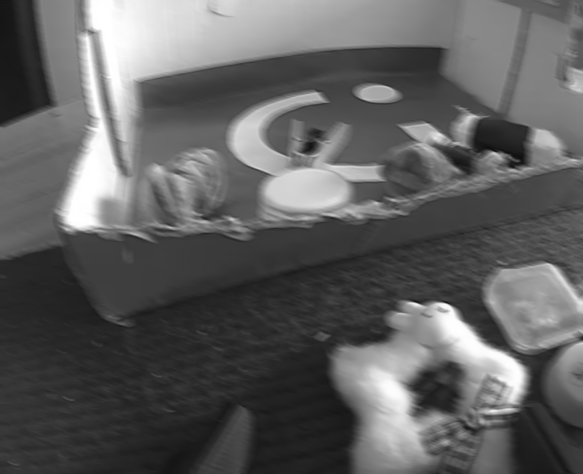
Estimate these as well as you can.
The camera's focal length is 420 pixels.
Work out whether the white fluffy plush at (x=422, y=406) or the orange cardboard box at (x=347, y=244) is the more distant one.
orange cardboard box
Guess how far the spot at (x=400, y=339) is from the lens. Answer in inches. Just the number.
4.8
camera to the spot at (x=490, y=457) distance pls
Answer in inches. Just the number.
3.5
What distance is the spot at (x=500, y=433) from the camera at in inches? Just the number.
3.7
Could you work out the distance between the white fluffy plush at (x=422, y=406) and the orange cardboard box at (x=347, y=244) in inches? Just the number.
2.7
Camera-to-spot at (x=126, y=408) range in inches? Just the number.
4.8
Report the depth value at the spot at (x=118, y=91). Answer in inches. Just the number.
9.5
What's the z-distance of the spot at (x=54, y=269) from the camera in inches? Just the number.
7.0
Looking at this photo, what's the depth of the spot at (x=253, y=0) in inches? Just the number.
10.8
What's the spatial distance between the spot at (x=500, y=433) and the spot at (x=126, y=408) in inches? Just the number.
4.6
